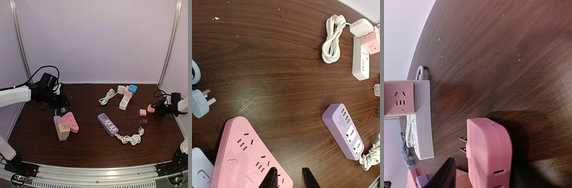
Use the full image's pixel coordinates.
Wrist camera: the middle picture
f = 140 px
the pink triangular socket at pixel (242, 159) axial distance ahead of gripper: 5cm.
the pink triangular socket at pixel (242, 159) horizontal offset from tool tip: Left: 6cm.
